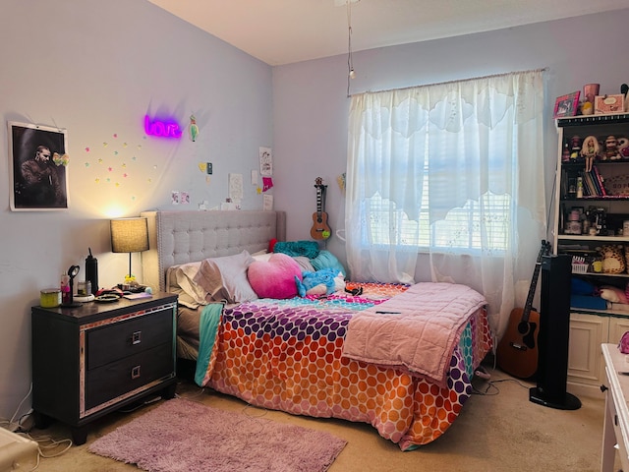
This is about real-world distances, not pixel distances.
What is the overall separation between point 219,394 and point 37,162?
6.00 feet

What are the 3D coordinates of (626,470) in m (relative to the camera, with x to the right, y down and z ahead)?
(0.77, 0.58, 1.07)

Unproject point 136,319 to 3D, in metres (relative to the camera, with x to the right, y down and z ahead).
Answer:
(-1.05, 0.49, 2.55)

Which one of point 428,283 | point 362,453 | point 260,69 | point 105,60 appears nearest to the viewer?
point 362,453

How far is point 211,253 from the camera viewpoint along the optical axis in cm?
359

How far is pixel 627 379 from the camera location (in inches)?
50.6

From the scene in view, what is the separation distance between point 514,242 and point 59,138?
128 inches

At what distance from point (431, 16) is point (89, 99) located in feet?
8.21

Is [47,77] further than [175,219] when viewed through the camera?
No

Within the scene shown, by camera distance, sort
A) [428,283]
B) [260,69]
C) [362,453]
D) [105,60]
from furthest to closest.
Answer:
[260,69] → [428,283] → [105,60] → [362,453]

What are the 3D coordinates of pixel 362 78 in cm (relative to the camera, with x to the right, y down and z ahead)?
(44, -147, 404)

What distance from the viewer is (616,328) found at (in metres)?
2.92

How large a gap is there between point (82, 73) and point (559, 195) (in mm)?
3312

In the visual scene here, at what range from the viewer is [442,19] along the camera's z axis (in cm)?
333

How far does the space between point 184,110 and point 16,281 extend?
5.70 feet

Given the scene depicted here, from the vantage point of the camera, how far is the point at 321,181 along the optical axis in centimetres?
426

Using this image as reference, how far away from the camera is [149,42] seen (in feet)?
10.2

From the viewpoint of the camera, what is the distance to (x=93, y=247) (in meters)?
2.78

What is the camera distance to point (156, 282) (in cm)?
307

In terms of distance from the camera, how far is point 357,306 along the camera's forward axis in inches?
119

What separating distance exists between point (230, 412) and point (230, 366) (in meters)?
0.29

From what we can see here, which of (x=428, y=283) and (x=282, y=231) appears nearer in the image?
(x=428, y=283)

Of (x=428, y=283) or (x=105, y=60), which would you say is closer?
(x=105, y=60)
